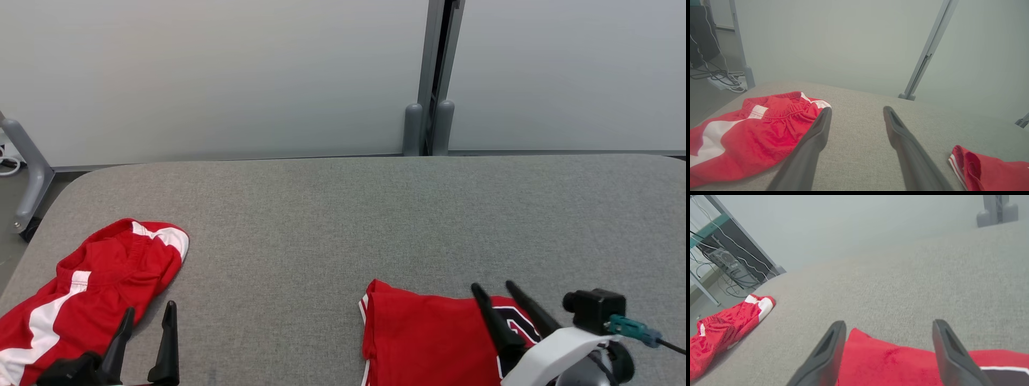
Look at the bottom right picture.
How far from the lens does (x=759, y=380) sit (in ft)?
1.07

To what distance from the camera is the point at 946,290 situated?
272mm

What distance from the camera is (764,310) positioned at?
18.40 inches

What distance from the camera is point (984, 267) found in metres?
0.27

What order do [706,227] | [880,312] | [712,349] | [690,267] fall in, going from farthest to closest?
[690,267] → [706,227] → [712,349] → [880,312]

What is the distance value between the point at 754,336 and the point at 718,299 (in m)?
1.93

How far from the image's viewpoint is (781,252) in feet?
3.56

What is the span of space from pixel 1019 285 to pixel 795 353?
0.31 meters

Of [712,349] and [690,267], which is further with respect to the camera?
[690,267]

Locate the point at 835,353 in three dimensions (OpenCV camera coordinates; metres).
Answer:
(-0.009, 0.025, 0.089)

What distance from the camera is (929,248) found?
37.6 centimetres

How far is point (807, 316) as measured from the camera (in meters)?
0.38

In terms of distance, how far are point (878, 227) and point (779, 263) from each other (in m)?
0.59

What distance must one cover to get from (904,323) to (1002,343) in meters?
0.11

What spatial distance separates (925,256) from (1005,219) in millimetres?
457

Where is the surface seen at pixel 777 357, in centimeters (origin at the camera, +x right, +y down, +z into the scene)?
(-12.1, 10.0, 34.2)

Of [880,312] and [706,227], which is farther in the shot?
[706,227]

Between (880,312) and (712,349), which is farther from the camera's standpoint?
(712,349)

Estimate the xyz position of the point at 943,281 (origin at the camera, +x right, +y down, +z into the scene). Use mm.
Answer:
(114, -11, 285)

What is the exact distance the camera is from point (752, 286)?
1.90 metres

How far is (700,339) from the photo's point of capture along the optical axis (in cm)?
44.2

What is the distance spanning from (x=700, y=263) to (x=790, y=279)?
2.27 m

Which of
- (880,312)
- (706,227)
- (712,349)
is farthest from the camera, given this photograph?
(706,227)
